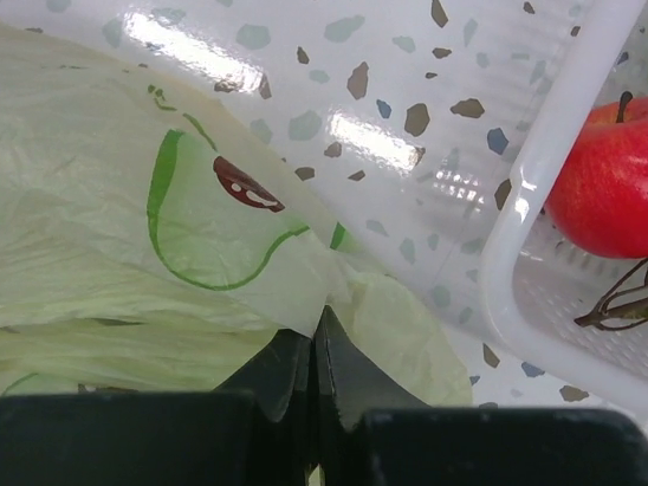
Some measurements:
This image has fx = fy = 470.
- the surface at (248, 30) distance from lens: 27 cm.
- depth at the surface at (310, 72): 27 cm.
- the surface at (339, 156) distance from viewpoint: 28 cm.
- closer to camera (the surface at (83, 202) vs the surface at (520, 54)): The surface at (83, 202).
